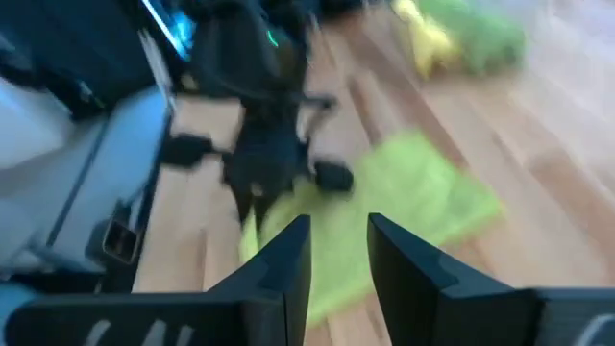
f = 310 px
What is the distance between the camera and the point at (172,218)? approximately 0.399 metres
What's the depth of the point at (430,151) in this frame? approximately 0.341 metres
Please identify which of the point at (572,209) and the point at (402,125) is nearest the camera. the point at (572,209)
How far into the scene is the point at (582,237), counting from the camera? approximately 0.246 metres
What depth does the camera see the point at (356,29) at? approximately 0.547 metres
